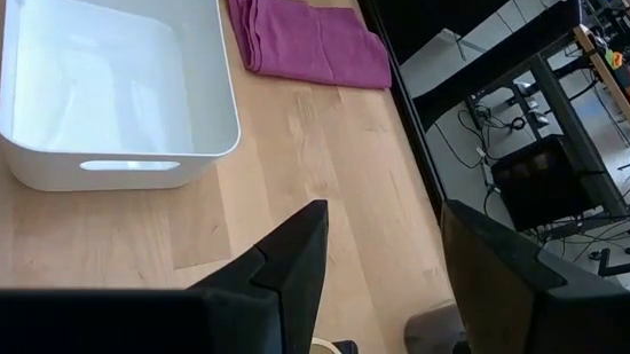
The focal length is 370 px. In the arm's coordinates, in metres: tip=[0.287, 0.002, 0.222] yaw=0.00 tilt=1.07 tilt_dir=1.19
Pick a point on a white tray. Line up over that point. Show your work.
White tray: at (107, 68)
Going straight down, the gripper lands at: (183, 325)
Error right in the picture: about -0.114 m
Error up in the picture: about 0.193 m
Picture right, in the arm's axes = (cos(yaw), sin(yaw)) = (cos(0.00), sin(0.00)) = (1.000, 0.000)
Picture up, in the arm's axes = (-sin(yaw), cos(yaw)) = (0.000, 1.000)
Move = error right * picture right + error up * picture up = -0.114 * (1.000, 0.000) + 0.193 * (0.000, 1.000) = (-0.114, 0.193) m
Goal = tip + move = (0.287, 0.002) + (-0.114, 0.193) = (0.173, 0.195) m
Length of the move = sqrt((-0.114)^2 + 0.193^2) = 0.224 m
Lined up already (within 0.02 m)? 0.224 >= 0.02, so no
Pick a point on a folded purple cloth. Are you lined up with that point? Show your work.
Folded purple cloth: at (313, 39)
Going straight down, the gripper lands at: (183, 325)
Error right in the picture: about 0.079 m
Error up in the picture: about 0.355 m
Picture right, in the arm's axes = (cos(yaw), sin(yaw)) = (cos(0.00), sin(0.00)) = (1.000, 0.000)
Picture up, in the arm's axes = (-sin(yaw), cos(yaw)) = (0.000, 1.000)
Move = error right * picture right + error up * picture up = 0.079 * (1.000, 0.000) + 0.355 * (0.000, 1.000) = (0.079, 0.355) m
Goal = tip + move = (0.287, 0.002) + (0.079, 0.355) = (0.366, 0.357) m
Length of the move = sqrt(0.079^2 + 0.355^2) = 0.364 m
Lined up (within 0.02 m)? 0.364 >= 0.02, so no
